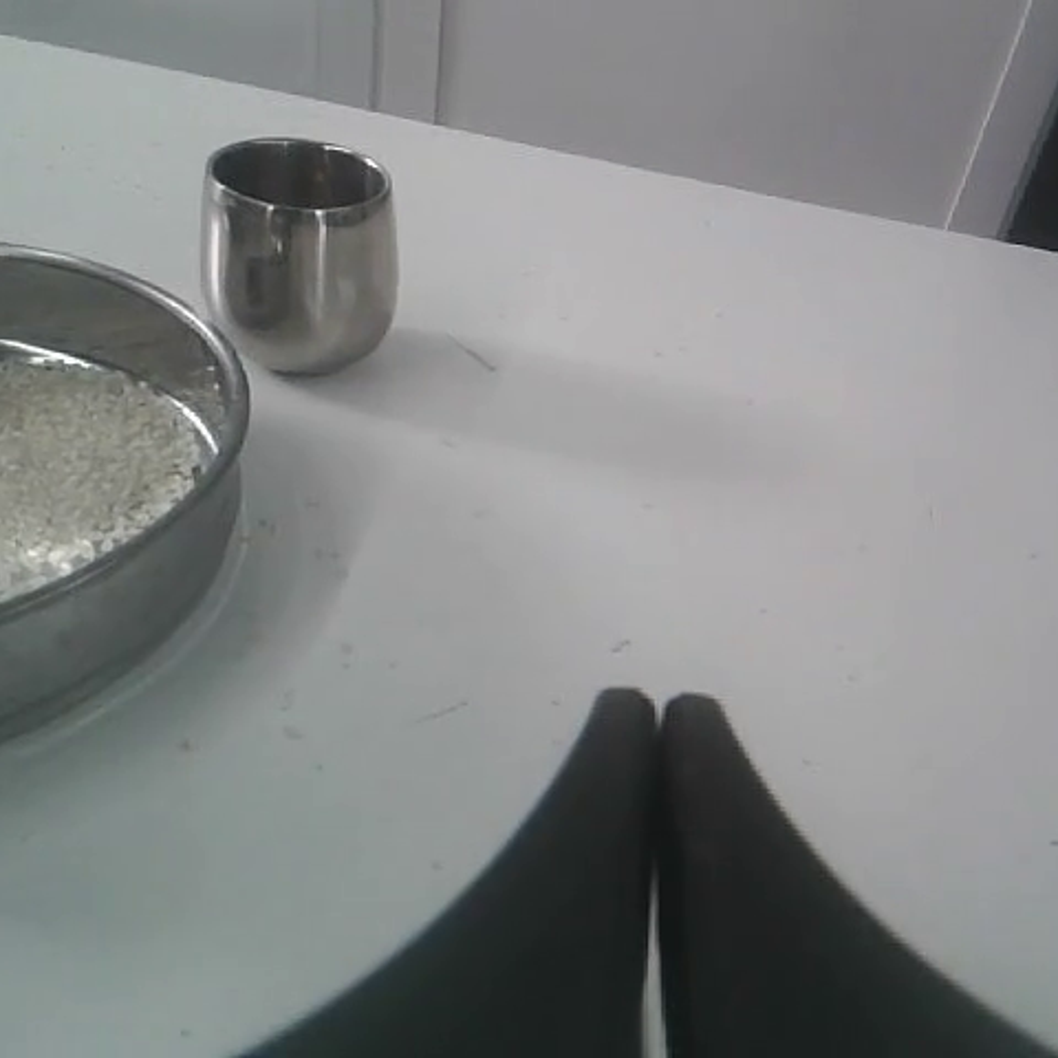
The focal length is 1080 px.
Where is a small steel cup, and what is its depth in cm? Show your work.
Location: (316, 274)
Opposite edges: (299, 142), (299, 373)
Size in pixels = 373 - 142 = 231 px
Actual size ≈ 10.1 cm
Depth = focal length · actual size / size in pixels = 1080 · 10.1 / 231 = 47.2 cm
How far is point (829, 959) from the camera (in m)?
0.065
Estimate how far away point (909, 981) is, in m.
0.064
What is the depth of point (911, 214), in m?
1.083
